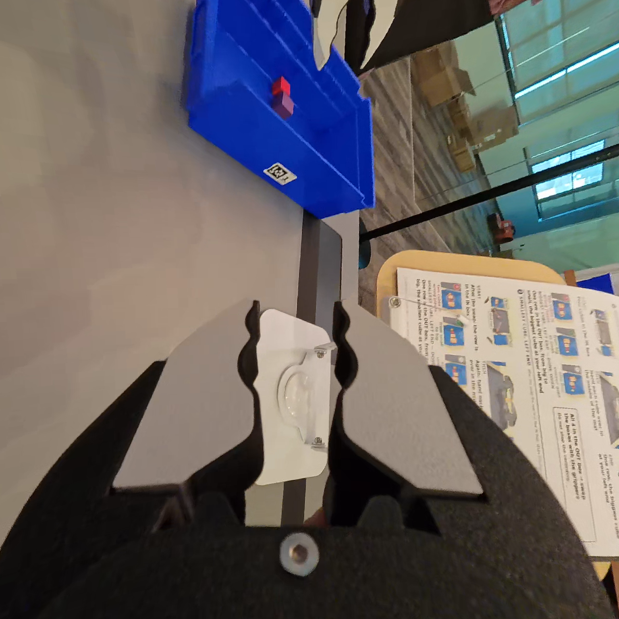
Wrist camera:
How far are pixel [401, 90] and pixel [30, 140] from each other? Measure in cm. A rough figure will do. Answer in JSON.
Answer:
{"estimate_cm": 413}
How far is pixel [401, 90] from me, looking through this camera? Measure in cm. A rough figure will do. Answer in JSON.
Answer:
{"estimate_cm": 360}
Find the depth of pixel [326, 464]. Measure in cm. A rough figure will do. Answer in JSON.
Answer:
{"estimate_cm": 49}
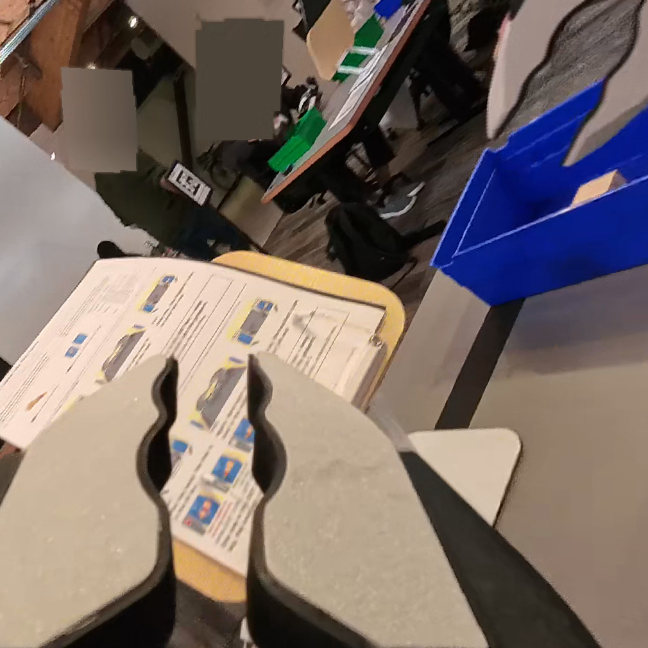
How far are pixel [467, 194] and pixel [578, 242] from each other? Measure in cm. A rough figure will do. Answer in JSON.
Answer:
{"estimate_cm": 20}
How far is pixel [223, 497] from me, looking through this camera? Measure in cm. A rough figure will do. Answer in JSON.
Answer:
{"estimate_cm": 43}
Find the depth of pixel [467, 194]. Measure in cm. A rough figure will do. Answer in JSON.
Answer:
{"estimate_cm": 76}
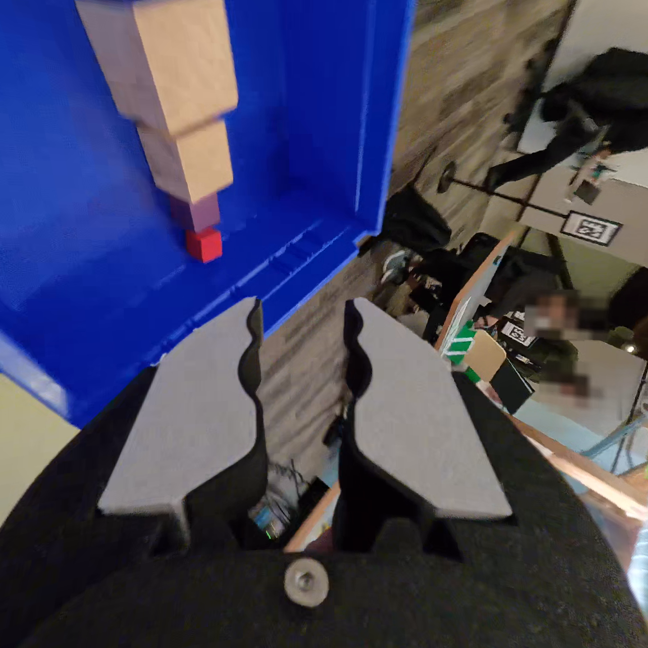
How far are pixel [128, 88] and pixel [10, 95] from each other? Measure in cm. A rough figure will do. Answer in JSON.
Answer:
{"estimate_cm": 5}
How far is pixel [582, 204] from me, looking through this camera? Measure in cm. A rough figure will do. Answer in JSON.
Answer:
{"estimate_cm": 468}
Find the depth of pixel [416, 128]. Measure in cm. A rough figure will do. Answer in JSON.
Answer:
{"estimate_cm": 217}
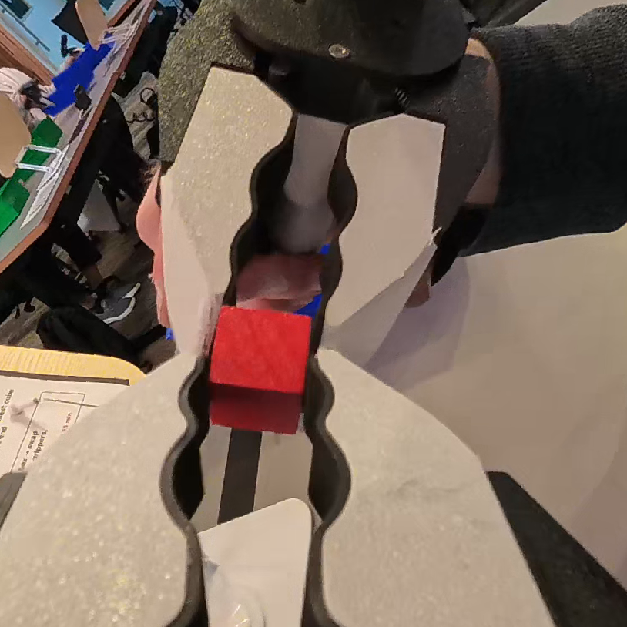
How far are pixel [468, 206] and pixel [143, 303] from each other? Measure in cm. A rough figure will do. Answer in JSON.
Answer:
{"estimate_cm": 298}
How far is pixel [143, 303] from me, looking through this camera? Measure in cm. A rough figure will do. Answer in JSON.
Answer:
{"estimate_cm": 312}
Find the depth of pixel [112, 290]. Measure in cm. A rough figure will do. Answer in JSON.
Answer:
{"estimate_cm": 331}
